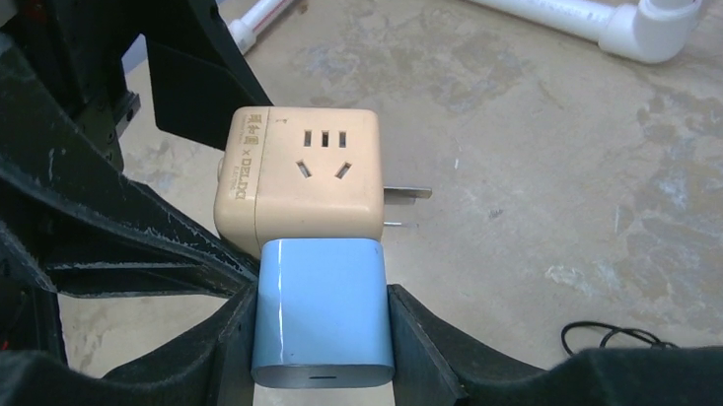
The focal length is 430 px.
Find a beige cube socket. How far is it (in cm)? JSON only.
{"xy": [300, 178], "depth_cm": 14.5}
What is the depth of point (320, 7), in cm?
48.9
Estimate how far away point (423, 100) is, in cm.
37.6
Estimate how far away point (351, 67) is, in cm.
42.7
